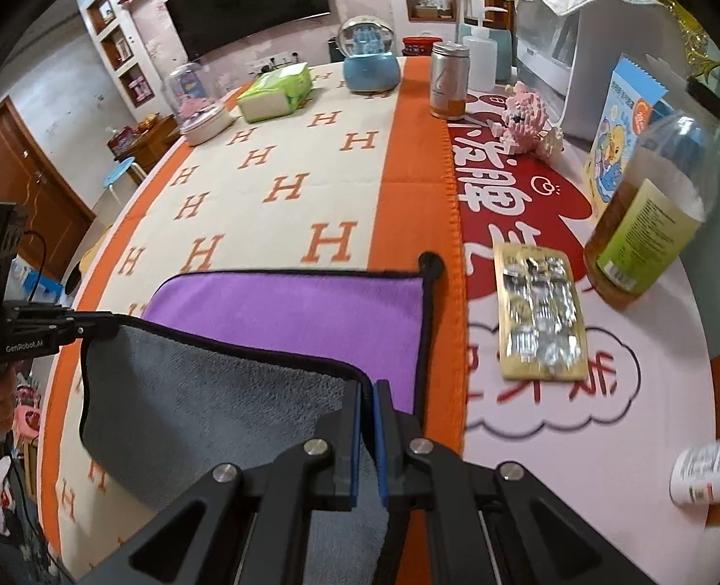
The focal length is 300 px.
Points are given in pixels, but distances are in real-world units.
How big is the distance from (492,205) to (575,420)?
0.671 feet

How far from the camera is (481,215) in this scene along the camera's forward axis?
25.2 centimetres

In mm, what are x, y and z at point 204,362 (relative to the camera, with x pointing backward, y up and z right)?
(-167, -43, -100)

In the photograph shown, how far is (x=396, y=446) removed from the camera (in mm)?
77

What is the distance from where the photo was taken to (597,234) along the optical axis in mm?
181

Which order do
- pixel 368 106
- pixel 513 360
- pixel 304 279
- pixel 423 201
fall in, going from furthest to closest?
pixel 368 106 → pixel 423 201 → pixel 304 279 → pixel 513 360

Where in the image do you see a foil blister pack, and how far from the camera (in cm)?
[537,311], 18.7 cm

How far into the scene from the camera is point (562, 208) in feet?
0.801

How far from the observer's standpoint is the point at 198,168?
1.311ft

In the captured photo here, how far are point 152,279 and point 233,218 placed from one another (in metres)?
0.124

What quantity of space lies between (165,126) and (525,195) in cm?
251.8

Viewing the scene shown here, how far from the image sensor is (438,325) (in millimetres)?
201

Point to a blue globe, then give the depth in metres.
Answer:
(368, 58), 0.374 metres

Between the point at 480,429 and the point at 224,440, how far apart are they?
0.521 ft

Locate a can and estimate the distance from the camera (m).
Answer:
(449, 82), 0.301 m

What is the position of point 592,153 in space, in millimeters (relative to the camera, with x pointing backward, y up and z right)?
(-242, 174, 277)

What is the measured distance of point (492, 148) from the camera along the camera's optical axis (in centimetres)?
30.5

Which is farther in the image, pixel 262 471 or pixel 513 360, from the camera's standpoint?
pixel 513 360

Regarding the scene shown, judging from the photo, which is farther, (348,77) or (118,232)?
(348,77)

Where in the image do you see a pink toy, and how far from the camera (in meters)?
[527, 119], 0.249 meters

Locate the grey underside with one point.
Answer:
[197, 393]

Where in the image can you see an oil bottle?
(652,216)

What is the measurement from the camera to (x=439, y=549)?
41 mm
